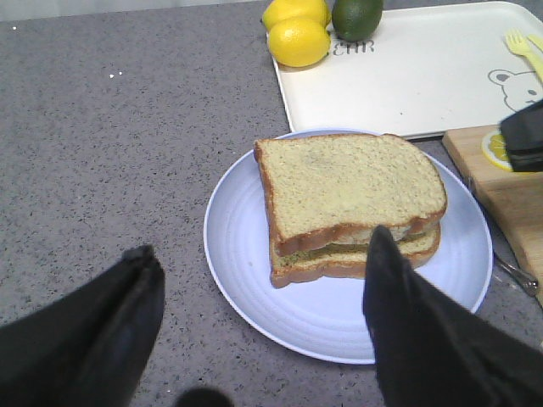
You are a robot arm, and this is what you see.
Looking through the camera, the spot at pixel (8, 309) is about 322 millimeters away.
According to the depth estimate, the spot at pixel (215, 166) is 421 millimeters from the camera.
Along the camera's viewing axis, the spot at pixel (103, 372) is 79 millimeters out.
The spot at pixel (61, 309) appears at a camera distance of 77 millimeters.
